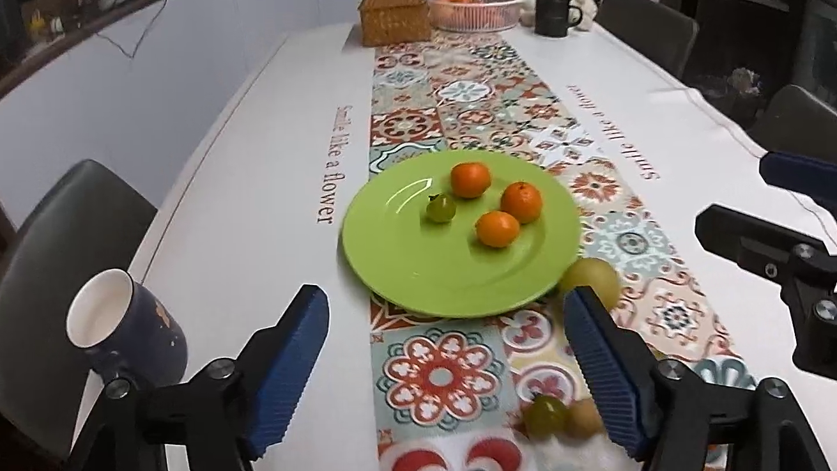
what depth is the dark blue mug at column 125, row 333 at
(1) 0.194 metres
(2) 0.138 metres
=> 1
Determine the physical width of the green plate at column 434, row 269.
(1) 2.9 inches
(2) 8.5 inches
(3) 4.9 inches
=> 2
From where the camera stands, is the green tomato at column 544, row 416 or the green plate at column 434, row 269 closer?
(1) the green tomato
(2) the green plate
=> 1
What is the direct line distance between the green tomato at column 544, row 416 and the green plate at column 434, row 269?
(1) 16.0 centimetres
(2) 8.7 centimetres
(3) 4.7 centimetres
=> 1
